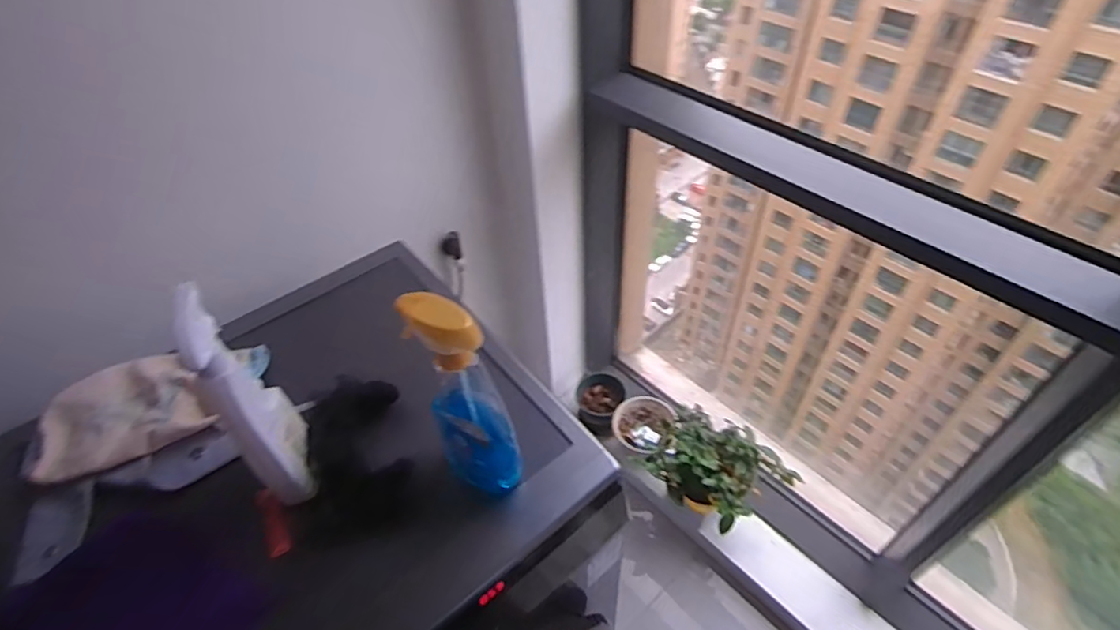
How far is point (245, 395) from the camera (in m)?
0.535
